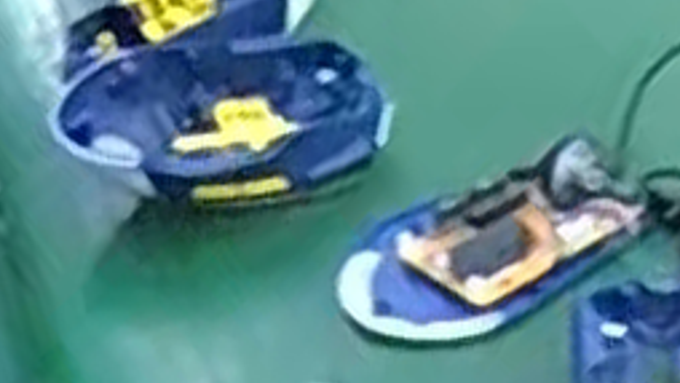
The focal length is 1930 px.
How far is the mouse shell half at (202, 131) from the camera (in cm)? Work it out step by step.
Opposite edges: (51, 133), (390, 108)
Physical size ≈ 12.8 cm
Size in the image = sqrt((390 - 51)^2 + (133 - 108)^2) = 340 px
Distance = focal length * physical size / size in the image = 1930 * 12.8 / 340 = 72.7 cm
